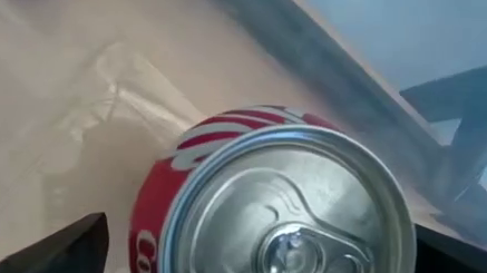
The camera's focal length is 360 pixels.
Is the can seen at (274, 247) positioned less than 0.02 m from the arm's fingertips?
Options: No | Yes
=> No
